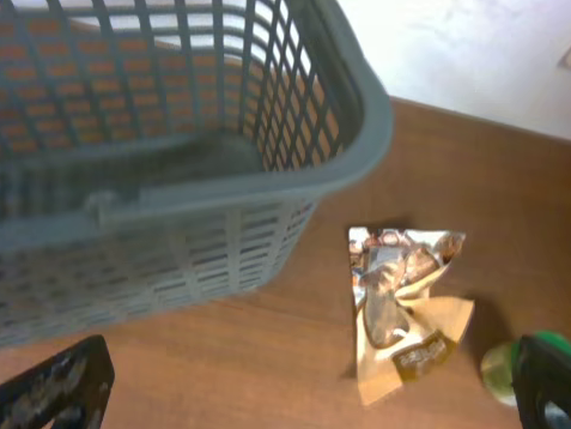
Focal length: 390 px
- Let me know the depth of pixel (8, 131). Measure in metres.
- 0.463m
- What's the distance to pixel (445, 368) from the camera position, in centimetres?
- 43.5cm
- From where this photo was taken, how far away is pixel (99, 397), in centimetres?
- 9.2cm
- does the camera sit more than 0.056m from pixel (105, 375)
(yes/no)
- yes
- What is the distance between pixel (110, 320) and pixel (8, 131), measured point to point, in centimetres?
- 25.0cm
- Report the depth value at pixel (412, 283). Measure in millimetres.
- 448mm
